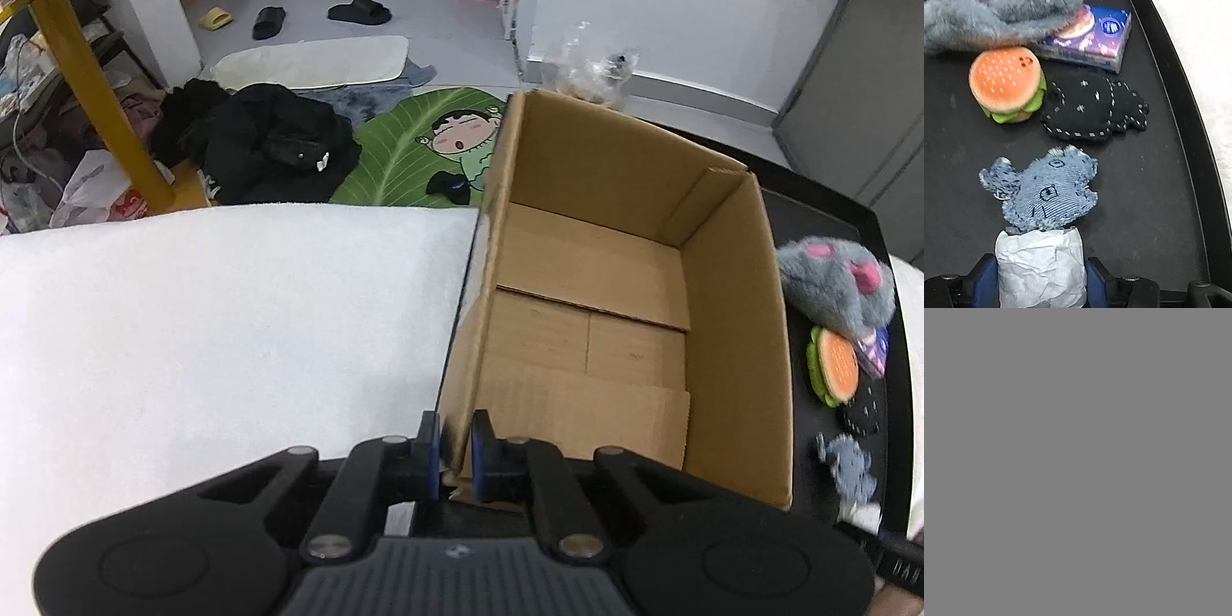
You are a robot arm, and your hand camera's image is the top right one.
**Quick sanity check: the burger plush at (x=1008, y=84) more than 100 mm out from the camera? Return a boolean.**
True

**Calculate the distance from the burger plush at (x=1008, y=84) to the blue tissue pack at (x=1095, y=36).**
About 72 mm.

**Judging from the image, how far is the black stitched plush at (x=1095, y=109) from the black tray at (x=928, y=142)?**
About 122 mm.

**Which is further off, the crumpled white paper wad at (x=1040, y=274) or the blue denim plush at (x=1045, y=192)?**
The blue denim plush.

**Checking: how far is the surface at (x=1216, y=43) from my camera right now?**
About 224 mm.

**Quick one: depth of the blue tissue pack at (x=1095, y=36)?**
About 217 mm.

